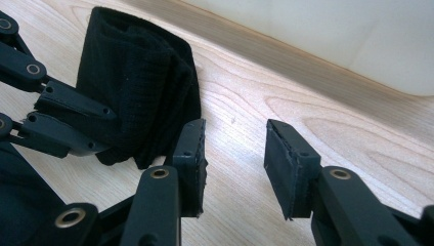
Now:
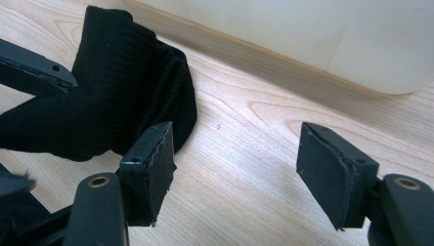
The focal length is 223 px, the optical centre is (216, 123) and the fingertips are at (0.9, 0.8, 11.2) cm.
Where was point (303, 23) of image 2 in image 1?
[330, 17]
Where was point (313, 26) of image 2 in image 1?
[340, 20]
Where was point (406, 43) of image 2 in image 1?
out of view
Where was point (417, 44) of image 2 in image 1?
out of view
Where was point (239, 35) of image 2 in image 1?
[258, 28]
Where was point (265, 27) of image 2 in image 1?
[287, 20]
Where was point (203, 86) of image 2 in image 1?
[218, 79]
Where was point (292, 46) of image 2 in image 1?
[314, 41]
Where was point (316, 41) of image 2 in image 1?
[342, 37]
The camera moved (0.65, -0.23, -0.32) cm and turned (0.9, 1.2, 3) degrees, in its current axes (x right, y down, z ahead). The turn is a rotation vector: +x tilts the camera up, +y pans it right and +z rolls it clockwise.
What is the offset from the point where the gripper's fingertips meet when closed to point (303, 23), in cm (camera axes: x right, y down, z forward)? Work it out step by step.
In image 1: (330, 17)
Lens distortion: small
With the camera's turn undone = (330, 17) rotated by (-0.9, -1.2, -3) degrees = (318, 17)
Shift in x = 318 - 303 = 15 px
Pixels from centre = 318 - 216 = 102 px
Depth = (focal length * move right - pixels from centre * move ahead) / shift = (223 * 0.65 - 102 * (-0.32)) / 15 = (144.95 - (-32.64)) / 15 = 177.59 / 15 = 11.8 cm
Right of the camera = (x - centre x) * depth / focal length = (303 - 216) * 11.8 / 223 = 4.6 cm
Down from the camera = (y - centre y) * depth / focal length = (23 - 123) * 11.8 / 223 = -5.3 cm
Offset = (right, down, depth) - fingertips = (4.6, -5.3, 11.8) - (0.9, 0.8, 11.2) = (3.7, -6.1, 0.6) cm
Between the fingers? no
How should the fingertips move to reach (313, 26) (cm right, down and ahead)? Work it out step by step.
In image 1: (340, 20)
Lens distortion: small
With the camera's turn undone = (340, 20) rotated by (-0.9, -1.2, -3) degrees = (328, 19)
Shift in x = 328 - 313 = 15 px
Pixels from centre = 328 - 216 = 112 px
Depth = (focal length * move right - pixels from centre * move ahead) / shift = (223 * 0.65 - 112 * (-0.32)) / 15 = (144.95 - (-35.84)) / 15 = 180.79 / 15 = 12.1 cm
Right of the camera = (x - centre x) * depth / focal length = (313 - 216) * 12.1 / 223 = 5.3 cm
Down from the camera = (y - centre y) * depth / focal length = (26 - 123) * 12.1 / 223 = -5.3 cm
Offset = (right, down, depth) - fingertips = (5.3, -5.3, 12.1) - (0.9, 0.8, 11.2) = (4.4, -6.1, 0.9) cm
Between the fingers? no
